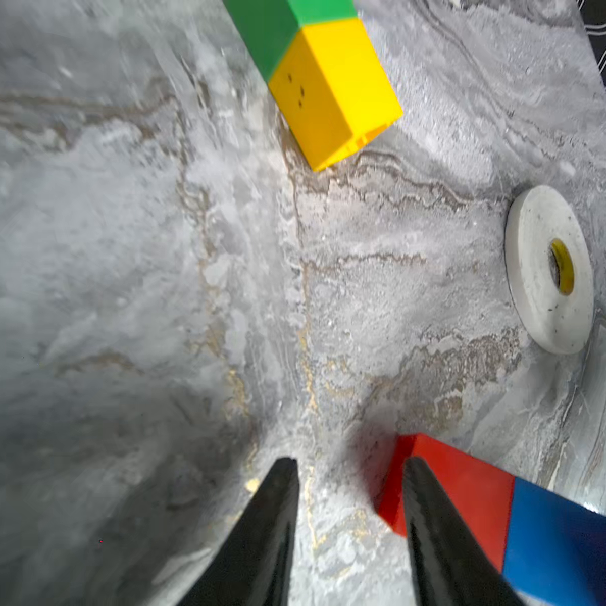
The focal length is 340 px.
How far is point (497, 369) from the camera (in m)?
0.21
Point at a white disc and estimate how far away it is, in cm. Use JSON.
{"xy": [558, 316], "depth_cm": 24.5}
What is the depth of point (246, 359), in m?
0.12
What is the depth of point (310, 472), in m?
0.13
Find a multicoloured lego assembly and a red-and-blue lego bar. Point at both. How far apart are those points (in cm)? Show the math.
Multicoloured lego assembly: at (305, 39), depth ≈ 11.8 cm
Red-and-blue lego bar: at (568, 556), depth ≈ 12.0 cm
Difference in the image plane ≈ 19.3 cm
Depth difference = 12.0 − 11.8 = 0.2 cm
Straight-line distance = √(difference in the image plane² + depth difference²) = √(19.3² + 0.2²) = 19.3 cm
